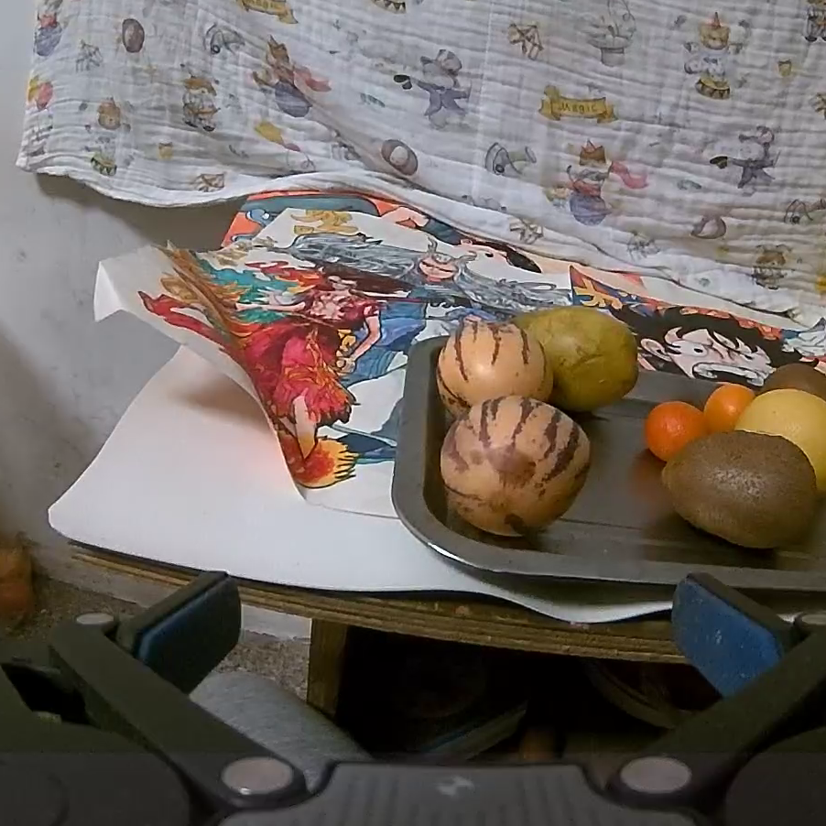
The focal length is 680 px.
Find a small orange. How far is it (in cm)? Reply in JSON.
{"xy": [671, 425], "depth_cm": 32.1}
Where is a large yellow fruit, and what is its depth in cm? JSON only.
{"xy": [798, 417], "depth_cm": 29.2}
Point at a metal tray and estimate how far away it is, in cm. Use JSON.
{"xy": [621, 528], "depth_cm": 27.3}
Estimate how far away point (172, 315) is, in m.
0.26
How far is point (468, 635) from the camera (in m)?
0.22
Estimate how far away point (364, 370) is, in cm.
35.5
